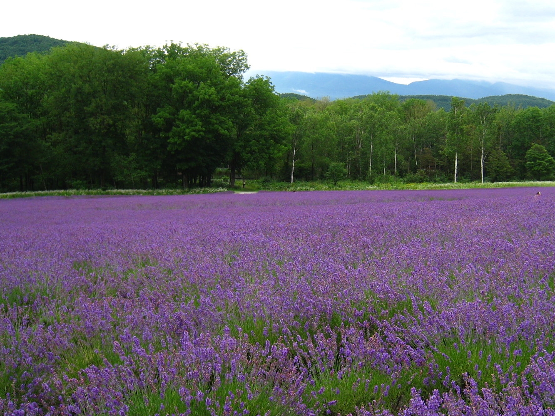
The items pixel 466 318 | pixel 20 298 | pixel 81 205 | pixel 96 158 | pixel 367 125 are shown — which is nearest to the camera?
pixel 466 318

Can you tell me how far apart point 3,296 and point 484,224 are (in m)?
5.36

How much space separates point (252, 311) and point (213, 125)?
1244 inches

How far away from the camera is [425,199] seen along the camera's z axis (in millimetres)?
16159

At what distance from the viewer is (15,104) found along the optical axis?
36168 mm

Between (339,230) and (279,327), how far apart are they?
3.59m

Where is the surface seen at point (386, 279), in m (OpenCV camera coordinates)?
(0.79, 0.52, 3.11)

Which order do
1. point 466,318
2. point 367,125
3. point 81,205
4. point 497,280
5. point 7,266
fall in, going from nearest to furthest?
point 466,318, point 497,280, point 7,266, point 81,205, point 367,125

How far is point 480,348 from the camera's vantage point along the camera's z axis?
2.02 m

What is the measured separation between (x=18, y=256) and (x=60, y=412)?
385cm

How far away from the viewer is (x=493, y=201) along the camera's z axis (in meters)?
11.5

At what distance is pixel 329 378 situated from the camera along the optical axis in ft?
6.70

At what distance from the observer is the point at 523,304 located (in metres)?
2.34

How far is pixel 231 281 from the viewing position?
3.72 metres

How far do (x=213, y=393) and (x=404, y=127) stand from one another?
5592cm

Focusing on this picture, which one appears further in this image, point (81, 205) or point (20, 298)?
point (81, 205)

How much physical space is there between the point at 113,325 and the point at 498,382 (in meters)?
2.49

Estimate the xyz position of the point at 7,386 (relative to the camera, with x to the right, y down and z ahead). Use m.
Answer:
(-1.31, 0.88, 2.41)

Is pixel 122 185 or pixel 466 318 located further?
pixel 122 185

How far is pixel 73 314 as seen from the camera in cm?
325

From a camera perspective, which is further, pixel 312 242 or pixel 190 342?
pixel 312 242

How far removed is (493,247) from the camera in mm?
3926

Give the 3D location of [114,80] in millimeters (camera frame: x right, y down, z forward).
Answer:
(-11424, -9167, 32976)
